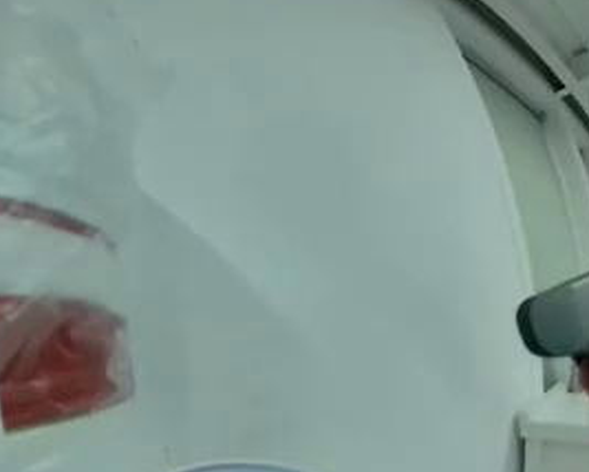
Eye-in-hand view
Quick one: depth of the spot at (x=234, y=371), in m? 0.450 meters.
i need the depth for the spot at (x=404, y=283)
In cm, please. 71.6 centimeters.
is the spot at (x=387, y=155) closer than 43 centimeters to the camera Nope.
